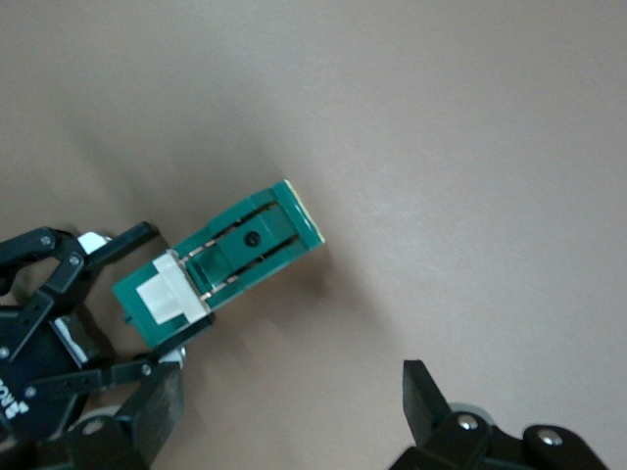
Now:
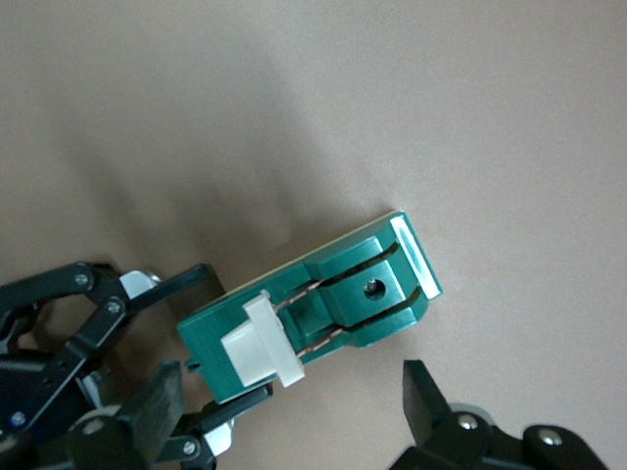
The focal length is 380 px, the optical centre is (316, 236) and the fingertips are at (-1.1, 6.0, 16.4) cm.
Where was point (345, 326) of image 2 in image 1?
[234, 271]
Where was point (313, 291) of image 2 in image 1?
[212, 247]
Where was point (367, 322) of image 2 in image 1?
[249, 266]
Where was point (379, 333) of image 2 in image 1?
[258, 273]
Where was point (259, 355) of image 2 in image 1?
[168, 299]
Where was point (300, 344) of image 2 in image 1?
[207, 290]
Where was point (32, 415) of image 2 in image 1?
[14, 349]
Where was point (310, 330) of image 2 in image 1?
[215, 279]
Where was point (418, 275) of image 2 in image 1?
[297, 225]
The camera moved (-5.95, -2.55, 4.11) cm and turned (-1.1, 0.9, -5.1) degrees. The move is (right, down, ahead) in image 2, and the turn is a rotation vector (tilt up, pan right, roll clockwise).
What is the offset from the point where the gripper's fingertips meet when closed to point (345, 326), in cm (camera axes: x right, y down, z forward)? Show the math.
Match in image 1: (234, 271)
Lens distortion: small
Without the rotation = (234, 271) rotated by (1.1, -0.9, 5.1) degrees = (225, 256)
Parallax in x = 225 − 345 = -120 px
Pixels from centre = 225 − 316 = -91 px
Depth = (focal length × move right − pixels from centre × move ahead) / parallax = (380 × (-5.95) − (-91) × 4.11) / (-120) = (-2261 − (-374.01)) / (-120) = -1886.99 / (-120) = 15.7 cm
Right of the camera = (x − centre x) × depth / focal length = (345 − 316) × 15.7 / 380 = 1.2 cm
Down from the camera = (y − centre y) × depth / focal length = (326 − 236) × 15.7 / 380 = 3.7 cm
From the fingertips = (right, down, depth) − fingertips = (1.2, 3.7, 15.7) − (-1.1, 6.0, 16.4) = (2.3, -2.3, -0.7) cm
Would the fingertips close on that exact spot? no
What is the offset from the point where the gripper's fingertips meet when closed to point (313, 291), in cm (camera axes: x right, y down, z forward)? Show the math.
Match in image 1: (212, 247)
Lens distortion: small
Without the rotation = (212, 247) rotated by (1.1, -0.9, 5.1) degrees = (205, 230)
Parallax in x = 205 − 313 = -108 px
Pixels from centre = 205 − 316 = -111 px
Depth = (focal length × move right − pixels from centre × move ahead) / parallax = (380 × (-5.95) − (-111) × 4.11) / (-108) = (-2261 − (-456.21)) / (-108) = -1804.79 / (-108) = 16.7 cm
Right of the camera = (x − centre x) × depth / focal length = (313 − 316) × 16.7 / 380 = -0.1 cm
Down from the camera = (y − centre y) × depth / focal length = (291 − 236) × 16.7 / 380 = 2.4 cm
From the fingertips = (right, down, depth) − fingertips = (-0.1, 2.4, 16.7) − (-1.1, 6.0, 16.4) = (1.0, -3.6, 0.3) cm
Would the fingertips close on that exact spot? no
